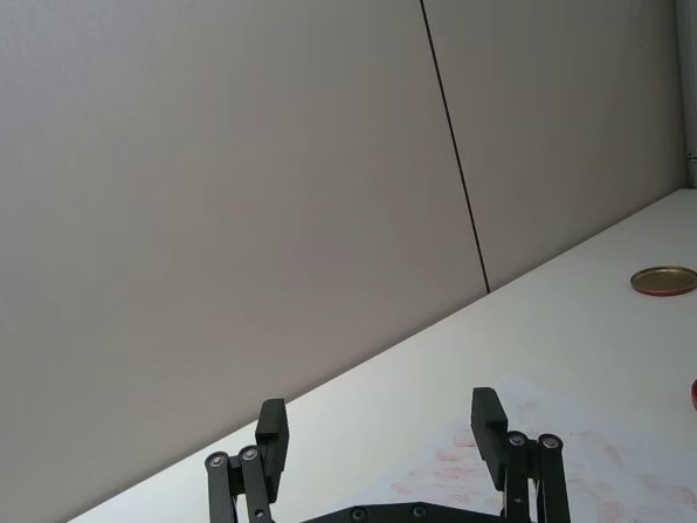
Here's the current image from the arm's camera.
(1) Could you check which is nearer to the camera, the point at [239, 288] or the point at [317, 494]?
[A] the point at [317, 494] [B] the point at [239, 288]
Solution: A
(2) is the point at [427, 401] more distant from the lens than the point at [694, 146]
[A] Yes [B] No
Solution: B
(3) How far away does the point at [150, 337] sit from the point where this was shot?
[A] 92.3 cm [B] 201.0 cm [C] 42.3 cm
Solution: C
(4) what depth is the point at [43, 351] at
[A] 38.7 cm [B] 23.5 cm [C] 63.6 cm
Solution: A
